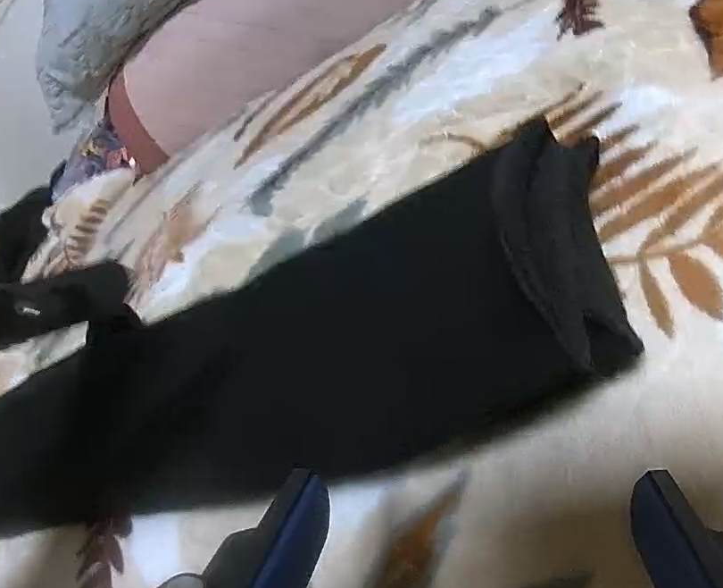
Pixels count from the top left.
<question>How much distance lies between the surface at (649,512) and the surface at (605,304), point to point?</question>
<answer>Around 5.8 cm.</answer>
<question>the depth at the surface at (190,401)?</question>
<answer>I'd say 24.6 cm.</answer>
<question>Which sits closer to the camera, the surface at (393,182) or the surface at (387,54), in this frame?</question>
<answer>Closer: the surface at (393,182)</answer>
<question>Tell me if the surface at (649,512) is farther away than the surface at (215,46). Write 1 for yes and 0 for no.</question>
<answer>0</answer>
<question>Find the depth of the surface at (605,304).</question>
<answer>Its depth is about 13.0 cm.</answer>
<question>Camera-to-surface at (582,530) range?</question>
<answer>Roughly 11.5 cm from the viewpoint.</answer>
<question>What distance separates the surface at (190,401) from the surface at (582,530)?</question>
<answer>That's roughly 18.7 cm.</answer>
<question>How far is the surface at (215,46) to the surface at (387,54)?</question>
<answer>About 34.3 cm apart.</answer>
